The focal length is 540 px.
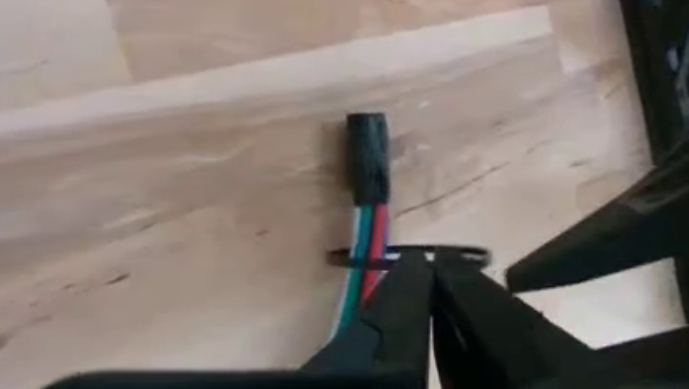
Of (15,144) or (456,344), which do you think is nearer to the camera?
(456,344)

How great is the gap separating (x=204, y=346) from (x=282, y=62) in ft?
0.35

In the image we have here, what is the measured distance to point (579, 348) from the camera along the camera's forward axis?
6.5 cm

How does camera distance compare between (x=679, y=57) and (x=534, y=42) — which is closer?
(x=534, y=42)

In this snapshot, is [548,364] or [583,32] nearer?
[548,364]

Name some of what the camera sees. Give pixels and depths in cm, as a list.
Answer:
- black plastic connector [366,144]: 21.5 cm

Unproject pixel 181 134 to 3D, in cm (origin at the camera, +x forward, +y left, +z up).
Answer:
(18.2, 5.4, 2.0)

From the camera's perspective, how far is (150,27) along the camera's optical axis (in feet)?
0.58

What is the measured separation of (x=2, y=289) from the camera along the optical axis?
0.497ft

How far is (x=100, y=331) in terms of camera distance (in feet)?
0.55

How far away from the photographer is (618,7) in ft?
1.21

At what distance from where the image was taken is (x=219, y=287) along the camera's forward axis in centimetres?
18.9

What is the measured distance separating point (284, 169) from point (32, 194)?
3.22 inches

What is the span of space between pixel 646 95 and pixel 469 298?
37.3 centimetres

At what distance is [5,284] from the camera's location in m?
0.15

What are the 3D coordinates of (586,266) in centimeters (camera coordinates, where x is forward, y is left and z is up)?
(12.7, -5.8, -1.7)

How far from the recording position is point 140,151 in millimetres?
174

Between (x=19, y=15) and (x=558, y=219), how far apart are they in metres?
0.28
